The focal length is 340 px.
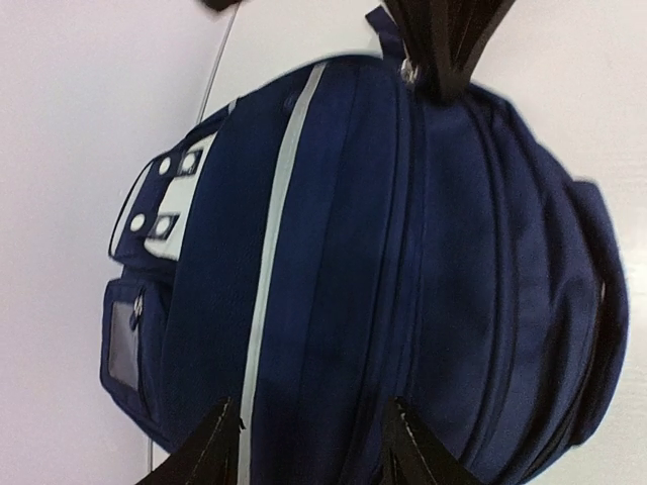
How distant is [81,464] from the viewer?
426 mm

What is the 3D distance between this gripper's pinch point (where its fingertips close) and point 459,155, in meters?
0.136

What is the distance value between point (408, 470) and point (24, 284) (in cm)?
55.3

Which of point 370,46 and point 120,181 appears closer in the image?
point 370,46

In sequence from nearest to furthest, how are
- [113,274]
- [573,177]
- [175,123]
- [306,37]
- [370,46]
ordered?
[573,177], [370,46], [306,37], [113,274], [175,123]

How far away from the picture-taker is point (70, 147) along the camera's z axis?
0.425 meters

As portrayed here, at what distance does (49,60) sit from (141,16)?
0.188 m

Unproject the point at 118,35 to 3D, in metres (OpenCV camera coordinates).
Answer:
(-0.335, -0.342, 0.454)

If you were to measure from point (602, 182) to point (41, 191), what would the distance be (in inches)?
25.37

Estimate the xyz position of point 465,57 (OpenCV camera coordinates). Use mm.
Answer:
(71, -84, 137)

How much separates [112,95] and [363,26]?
15.99 inches

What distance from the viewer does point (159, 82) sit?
1.727 feet

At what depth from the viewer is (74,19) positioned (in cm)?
38.8

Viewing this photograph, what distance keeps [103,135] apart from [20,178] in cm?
15.2

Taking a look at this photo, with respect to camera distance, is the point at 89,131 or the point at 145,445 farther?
the point at 145,445

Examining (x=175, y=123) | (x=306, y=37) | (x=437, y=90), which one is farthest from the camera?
(x=175, y=123)

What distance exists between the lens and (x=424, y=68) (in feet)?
0.449

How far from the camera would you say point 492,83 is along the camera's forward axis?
0.799 ft

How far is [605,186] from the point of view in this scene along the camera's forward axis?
17.9 cm

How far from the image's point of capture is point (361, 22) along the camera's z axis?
352mm

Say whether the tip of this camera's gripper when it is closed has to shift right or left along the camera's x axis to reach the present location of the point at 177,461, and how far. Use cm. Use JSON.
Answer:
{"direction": "left", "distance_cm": 2.9}

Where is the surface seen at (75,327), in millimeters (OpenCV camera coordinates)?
(-382, 146, 445)

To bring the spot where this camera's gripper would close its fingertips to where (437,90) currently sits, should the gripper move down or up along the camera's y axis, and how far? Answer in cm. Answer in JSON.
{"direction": "up", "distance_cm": 12.2}

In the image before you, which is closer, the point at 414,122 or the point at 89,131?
the point at 414,122

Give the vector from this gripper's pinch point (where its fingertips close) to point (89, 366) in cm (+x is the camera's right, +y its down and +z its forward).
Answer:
(-37.4, 16.4, 36.6)

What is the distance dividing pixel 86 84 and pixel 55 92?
0.055m

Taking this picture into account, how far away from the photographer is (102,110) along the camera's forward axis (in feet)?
1.502
